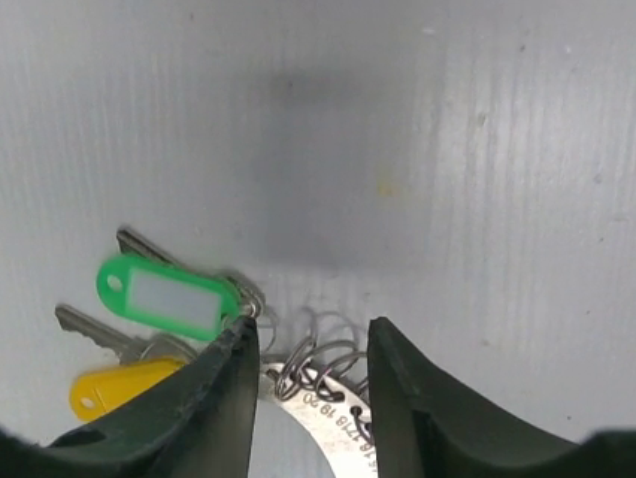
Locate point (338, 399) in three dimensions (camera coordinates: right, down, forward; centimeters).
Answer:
(0.7, 5.5, 19.9)

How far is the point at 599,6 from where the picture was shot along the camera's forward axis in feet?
0.521

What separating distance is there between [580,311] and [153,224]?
139 millimetres

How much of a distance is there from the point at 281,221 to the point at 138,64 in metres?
0.062

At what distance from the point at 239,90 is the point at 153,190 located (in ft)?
0.136

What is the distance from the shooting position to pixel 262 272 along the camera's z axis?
7.37 inches

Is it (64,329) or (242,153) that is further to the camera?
(64,329)

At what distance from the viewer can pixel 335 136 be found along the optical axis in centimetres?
17.3

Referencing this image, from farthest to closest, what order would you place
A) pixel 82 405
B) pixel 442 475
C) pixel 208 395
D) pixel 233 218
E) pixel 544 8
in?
pixel 82 405
pixel 233 218
pixel 544 8
pixel 208 395
pixel 442 475

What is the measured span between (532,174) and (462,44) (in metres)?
0.043

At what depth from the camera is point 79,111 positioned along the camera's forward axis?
176 mm

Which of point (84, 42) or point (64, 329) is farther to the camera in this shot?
point (64, 329)

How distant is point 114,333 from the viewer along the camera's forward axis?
0.645ft

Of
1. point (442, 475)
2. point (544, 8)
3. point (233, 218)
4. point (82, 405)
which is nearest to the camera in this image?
point (442, 475)

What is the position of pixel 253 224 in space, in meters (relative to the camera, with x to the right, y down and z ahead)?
(-0.020, -0.004, 0.183)

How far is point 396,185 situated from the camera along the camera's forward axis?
176 mm

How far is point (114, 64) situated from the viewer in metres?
0.172

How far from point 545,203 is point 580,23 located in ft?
0.167

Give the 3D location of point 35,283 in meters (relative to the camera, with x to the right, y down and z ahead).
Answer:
(-0.095, 0.015, 0.193)

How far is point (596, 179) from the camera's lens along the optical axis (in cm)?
17.2

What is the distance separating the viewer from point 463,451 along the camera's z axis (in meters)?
0.065

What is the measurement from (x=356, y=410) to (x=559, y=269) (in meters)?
0.081

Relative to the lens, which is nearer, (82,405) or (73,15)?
(73,15)
